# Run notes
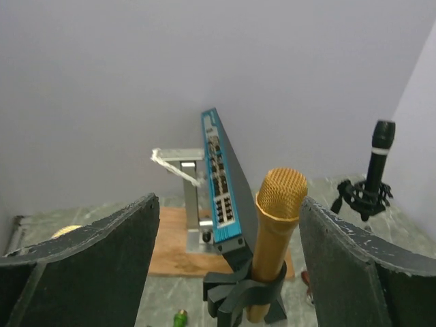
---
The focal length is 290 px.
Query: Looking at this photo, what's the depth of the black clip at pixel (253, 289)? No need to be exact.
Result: The black clip at pixel (253, 289) sits about 0.32 metres away.
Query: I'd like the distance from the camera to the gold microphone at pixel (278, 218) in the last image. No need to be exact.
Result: Looks like 0.26 metres.
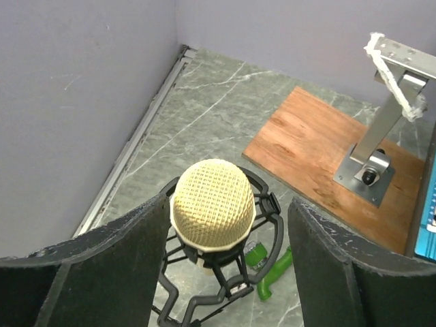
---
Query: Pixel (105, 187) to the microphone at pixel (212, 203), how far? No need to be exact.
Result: Best guess: 0.46 metres.
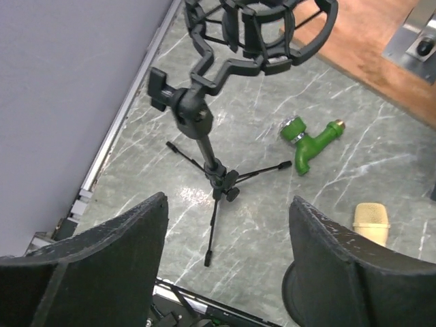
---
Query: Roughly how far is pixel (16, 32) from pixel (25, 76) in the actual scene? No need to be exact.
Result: Looks like 0.05 metres.
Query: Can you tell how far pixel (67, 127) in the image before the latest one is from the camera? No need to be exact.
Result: Its depth is about 0.43 metres.
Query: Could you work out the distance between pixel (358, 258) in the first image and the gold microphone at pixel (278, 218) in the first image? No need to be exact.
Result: My estimate is 0.19 metres.
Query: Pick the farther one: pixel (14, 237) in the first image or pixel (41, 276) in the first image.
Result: Looks like pixel (14, 237) in the first image.
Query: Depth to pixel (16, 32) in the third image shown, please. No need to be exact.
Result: 0.32 metres from the camera.
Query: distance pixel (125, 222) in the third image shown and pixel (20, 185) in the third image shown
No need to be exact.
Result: I get 0.37 metres.
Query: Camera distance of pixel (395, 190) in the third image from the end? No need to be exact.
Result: Roughly 1.02 metres.
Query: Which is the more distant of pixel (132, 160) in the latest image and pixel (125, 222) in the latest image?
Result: Pixel (132, 160) in the latest image is further away.
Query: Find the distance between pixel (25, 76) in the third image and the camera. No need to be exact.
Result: I'd estimate 0.35 metres.
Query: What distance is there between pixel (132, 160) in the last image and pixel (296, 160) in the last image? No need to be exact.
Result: That's roughly 0.26 metres.
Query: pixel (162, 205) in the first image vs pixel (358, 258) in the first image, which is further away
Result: Pixel (162, 205) in the first image is more distant.
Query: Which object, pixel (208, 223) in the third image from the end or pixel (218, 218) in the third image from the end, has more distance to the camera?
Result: Pixel (208, 223) in the third image from the end is farther.
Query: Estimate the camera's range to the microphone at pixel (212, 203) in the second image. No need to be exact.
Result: About 0.15 metres from the camera.
